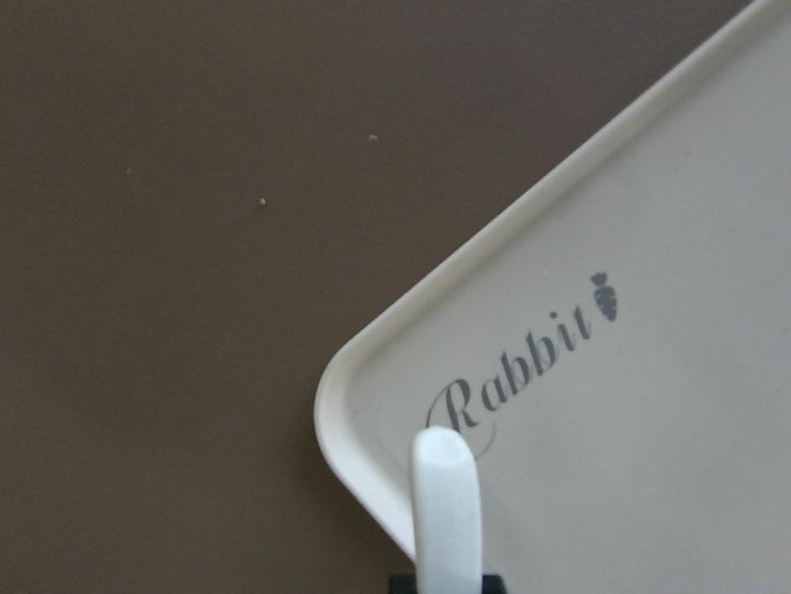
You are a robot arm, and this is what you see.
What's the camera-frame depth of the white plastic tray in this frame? 19.8 cm.
